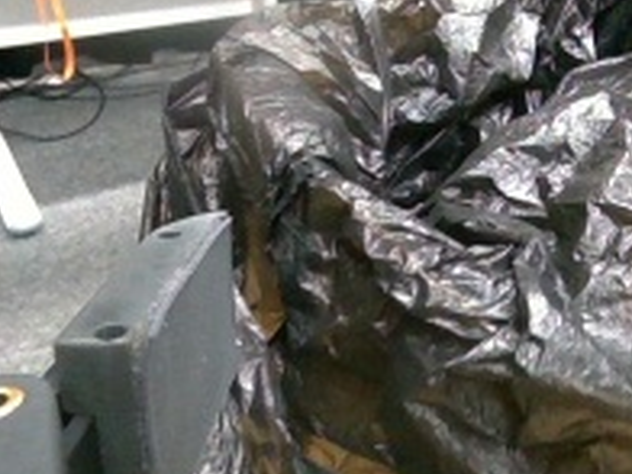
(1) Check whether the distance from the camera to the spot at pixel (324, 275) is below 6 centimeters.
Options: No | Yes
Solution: No
